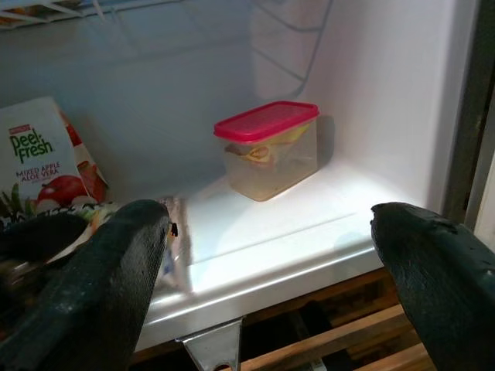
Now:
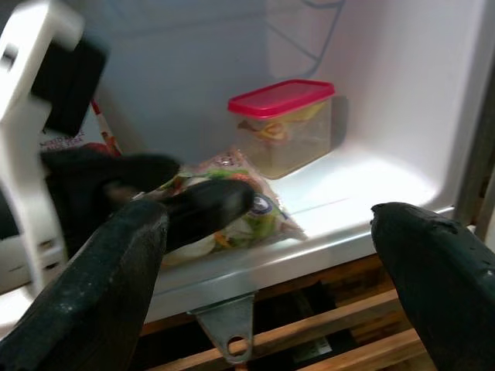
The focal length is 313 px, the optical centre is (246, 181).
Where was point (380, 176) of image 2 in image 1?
[364, 196]
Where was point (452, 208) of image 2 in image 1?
hidden
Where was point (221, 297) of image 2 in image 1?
[209, 324]
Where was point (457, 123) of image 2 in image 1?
[433, 145]
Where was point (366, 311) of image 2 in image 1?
[352, 334]
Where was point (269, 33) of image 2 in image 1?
[254, 57]
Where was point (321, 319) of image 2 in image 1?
[308, 344]
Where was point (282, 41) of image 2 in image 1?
[268, 63]
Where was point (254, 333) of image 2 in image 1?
[240, 361]
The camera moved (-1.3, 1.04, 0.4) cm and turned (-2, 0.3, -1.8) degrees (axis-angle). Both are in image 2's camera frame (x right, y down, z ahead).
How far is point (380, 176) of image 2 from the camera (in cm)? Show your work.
Same point in image 1: (364, 196)
Lens distortion: small
Without the rotation = (364, 196) rotated by (2, -0.3, 1.8) degrees = (362, 189)
Shift in x = 362 - 380 = -18 px
Pixels from centre = 362 - 246 = 116 px
Depth = (focal length * move right - pixels from centre * move ahead) / shift = (313 * (-1.3) - 116 * 0.4) / (-18) = (-406.9 - 46.4) / (-18) = -453.3 / (-18) = 25.2 cm
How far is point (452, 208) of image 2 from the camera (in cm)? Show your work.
Same point in image 1: hidden, so can't triangulate
Estimated depth ≈ 23.2 cm
